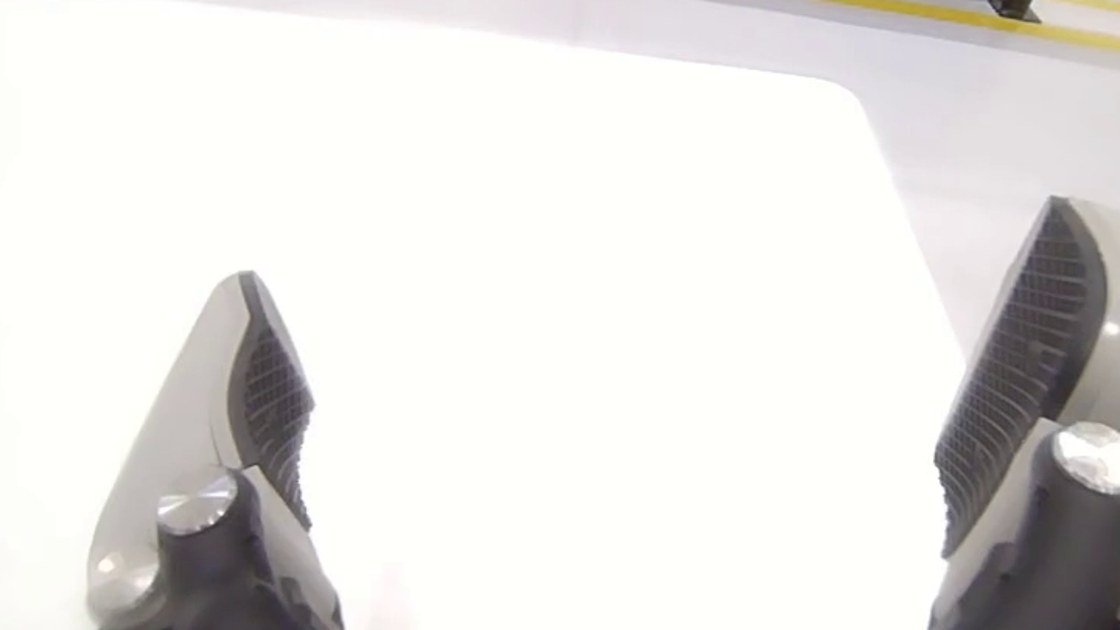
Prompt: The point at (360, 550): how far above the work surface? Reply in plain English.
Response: Its height is 0.0cm.

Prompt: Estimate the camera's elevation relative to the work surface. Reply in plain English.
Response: It's 28.1cm up.

